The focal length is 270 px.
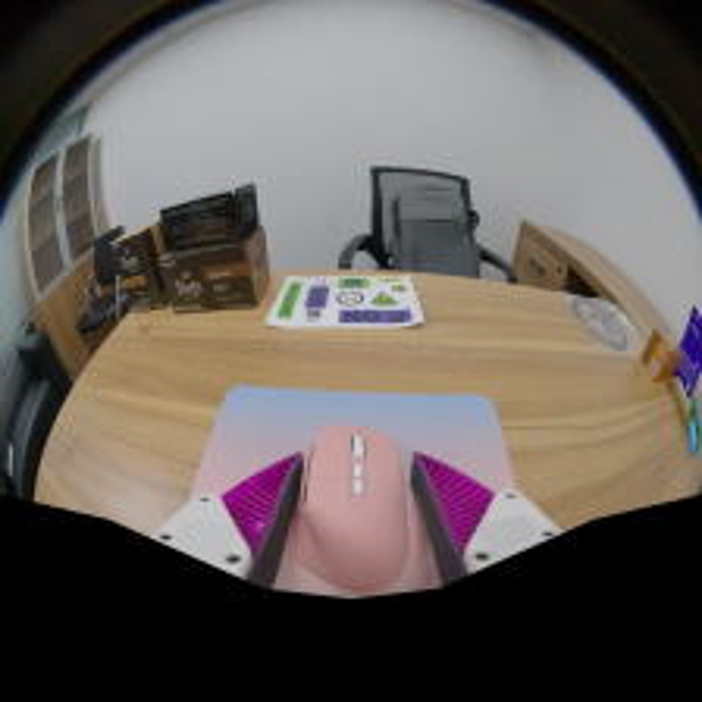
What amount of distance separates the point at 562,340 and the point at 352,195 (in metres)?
1.327

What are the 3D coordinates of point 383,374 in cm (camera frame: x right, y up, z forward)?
(3.3, -2.5, 27.9)

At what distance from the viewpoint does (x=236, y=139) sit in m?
1.075

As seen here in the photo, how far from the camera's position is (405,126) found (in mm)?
1031

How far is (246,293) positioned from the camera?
1.190ft

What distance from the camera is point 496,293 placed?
414 millimetres

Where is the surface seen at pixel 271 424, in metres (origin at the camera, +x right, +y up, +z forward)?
(-0.071, -0.066, 0.231)

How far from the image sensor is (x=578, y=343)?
314 millimetres

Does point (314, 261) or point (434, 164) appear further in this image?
point (314, 261)

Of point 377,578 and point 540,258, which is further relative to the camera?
point 540,258

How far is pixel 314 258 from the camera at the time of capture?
61.53 inches

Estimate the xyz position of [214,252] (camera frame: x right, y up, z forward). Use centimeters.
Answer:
(-18.4, 13.2, 32.0)

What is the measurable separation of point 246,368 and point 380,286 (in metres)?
0.234

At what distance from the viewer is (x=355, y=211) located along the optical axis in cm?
137.2

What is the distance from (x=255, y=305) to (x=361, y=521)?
0.327 metres

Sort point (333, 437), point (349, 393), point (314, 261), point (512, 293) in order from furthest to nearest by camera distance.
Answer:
point (314, 261)
point (512, 293)
point (349, 393)
point (333, 437)

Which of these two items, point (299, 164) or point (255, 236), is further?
point (299, 164)

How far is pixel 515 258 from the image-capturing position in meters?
1.098

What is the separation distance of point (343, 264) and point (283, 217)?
83.4 centimetres

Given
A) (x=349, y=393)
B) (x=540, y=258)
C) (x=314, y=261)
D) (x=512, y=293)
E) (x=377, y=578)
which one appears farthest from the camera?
(x=314, y=261)

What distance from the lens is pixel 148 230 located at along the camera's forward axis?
1.019 ft

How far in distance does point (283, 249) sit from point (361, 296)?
132.6 centimetres

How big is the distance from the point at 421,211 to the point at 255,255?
75.3 centimetres
